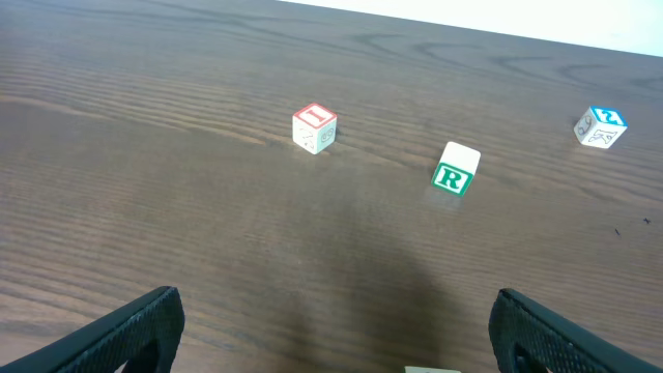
Question: Looking at this frame, should the TCP go left to align with the red-marked cube?
Answer: Yes.

Question: Report the depth value at the red-marked cube. Measure in m. Number only.
Answer: 0.300

